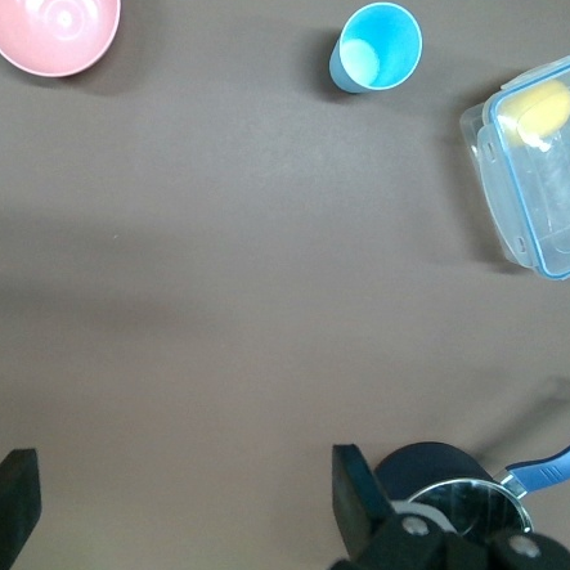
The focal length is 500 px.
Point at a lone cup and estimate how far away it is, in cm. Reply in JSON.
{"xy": [375, 48], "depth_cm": 51.8}
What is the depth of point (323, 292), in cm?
57.5
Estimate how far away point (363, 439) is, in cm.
61.2
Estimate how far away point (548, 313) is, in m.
0.586
